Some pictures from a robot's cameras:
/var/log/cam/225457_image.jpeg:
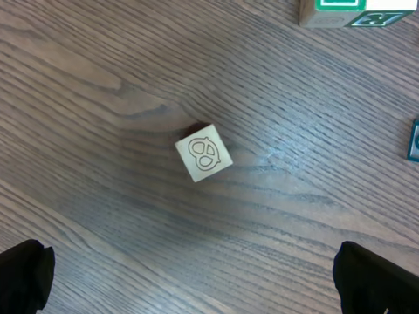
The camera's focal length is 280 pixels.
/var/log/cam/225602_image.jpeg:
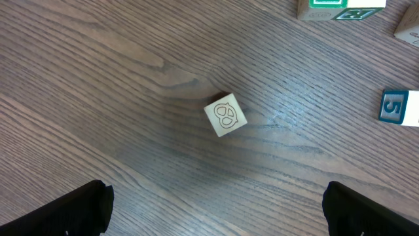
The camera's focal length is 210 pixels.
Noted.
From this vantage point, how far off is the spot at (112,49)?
about 22.4 centimeters
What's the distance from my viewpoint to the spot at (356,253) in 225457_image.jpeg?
about 8.7 centimeters
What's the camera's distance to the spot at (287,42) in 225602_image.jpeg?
about 20.8 centimeters
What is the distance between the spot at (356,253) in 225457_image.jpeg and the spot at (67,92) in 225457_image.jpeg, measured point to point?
about 21.7 centimeters
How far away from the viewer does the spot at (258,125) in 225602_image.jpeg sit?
about 21.9 centimeters
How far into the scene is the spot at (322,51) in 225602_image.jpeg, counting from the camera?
about 20.6 centimeters
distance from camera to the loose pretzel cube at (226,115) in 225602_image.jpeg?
about 19.0 centimeters
